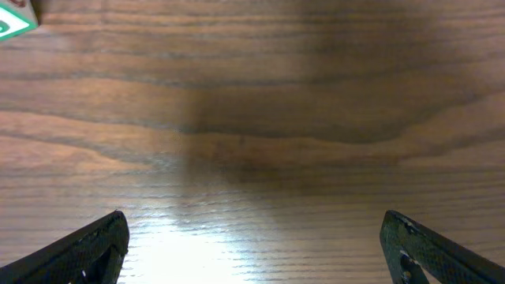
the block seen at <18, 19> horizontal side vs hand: left
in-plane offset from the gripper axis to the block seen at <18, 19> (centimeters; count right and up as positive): [-12.6, 7.4]
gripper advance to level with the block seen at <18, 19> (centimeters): 8.0
